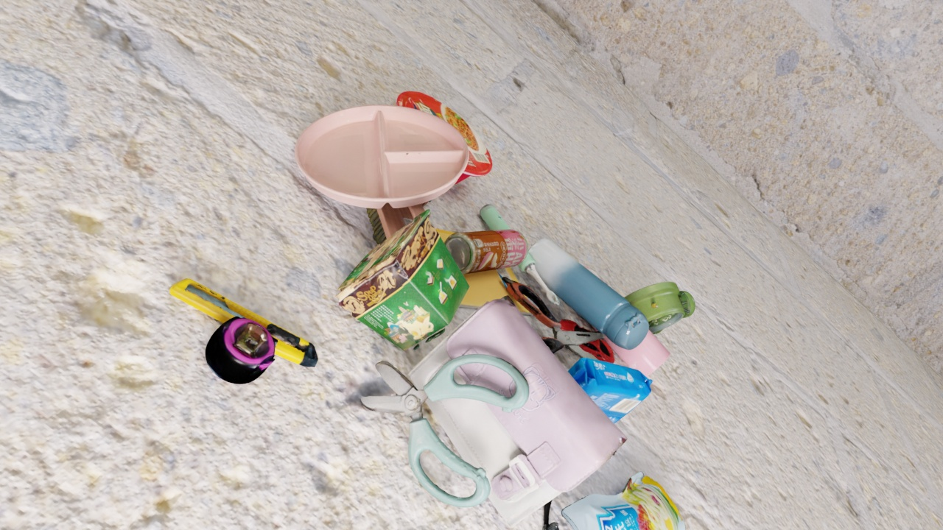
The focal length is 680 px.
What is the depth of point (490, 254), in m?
0.938
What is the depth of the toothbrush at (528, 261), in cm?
105.3
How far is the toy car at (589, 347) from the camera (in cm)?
103.0
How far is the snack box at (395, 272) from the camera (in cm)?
77.2
